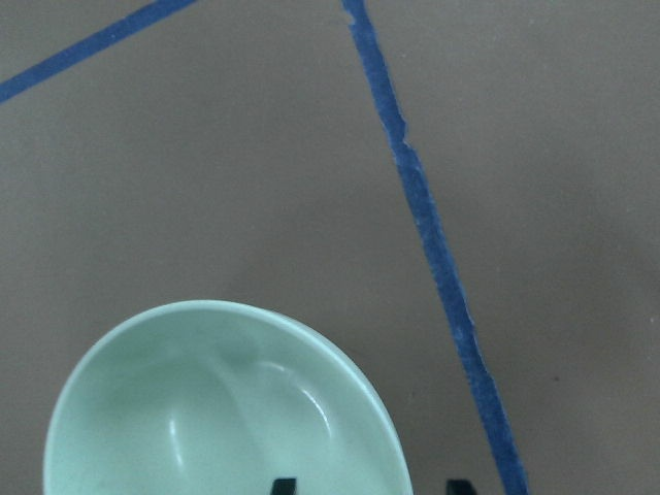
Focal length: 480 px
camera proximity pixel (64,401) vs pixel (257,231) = pixel (64,401)
